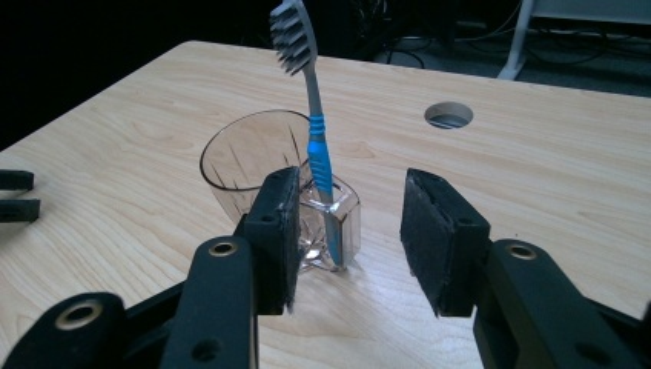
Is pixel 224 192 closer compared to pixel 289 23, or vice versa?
pixel 289 23

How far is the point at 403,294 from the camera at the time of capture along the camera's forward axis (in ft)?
0.761

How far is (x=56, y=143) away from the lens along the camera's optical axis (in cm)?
47.2

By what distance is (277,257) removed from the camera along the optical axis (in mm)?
74

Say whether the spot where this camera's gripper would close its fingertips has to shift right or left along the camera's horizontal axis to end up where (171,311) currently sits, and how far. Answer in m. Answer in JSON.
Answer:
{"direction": "left", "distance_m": 0.039}

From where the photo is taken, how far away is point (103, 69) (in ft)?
3.144

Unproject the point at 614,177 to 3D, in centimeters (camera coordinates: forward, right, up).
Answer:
(26.8, 23.4, 0.5)

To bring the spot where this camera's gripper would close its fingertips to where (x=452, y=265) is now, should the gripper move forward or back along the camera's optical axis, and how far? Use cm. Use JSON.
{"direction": "back", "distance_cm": 3.8}

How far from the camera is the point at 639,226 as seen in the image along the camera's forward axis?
236mm

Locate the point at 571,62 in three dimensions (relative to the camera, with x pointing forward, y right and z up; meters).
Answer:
(1.520, 1.134, 0.559)

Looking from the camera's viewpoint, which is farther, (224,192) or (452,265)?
(224,192)

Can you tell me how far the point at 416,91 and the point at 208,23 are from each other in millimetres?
1202

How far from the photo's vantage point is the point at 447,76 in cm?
41.3

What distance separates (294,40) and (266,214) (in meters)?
0.090

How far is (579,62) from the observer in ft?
4.958

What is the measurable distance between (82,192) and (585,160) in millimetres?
514

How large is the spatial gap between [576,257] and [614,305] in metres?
0.034

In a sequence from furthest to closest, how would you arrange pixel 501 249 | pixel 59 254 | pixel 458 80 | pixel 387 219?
pixel 458 80 → pixel 59 254 → pixel 387 219 → pixel 501 249

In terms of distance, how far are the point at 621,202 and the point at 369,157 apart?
20.3 centimetres

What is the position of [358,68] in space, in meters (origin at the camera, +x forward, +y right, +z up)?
(0.468, 0.047, 0.162)

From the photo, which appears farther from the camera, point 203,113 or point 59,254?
point 203,113

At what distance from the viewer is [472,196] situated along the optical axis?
0.918 feet

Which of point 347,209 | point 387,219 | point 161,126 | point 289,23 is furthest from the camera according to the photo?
point 161,126

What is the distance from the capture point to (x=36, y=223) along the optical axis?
35.7 centimetres

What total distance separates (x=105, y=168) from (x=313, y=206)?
0.343 meters

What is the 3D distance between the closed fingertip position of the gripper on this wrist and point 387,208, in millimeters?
181

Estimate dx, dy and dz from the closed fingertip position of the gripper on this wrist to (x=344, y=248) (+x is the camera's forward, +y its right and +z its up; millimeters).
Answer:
(99, 4, -34)
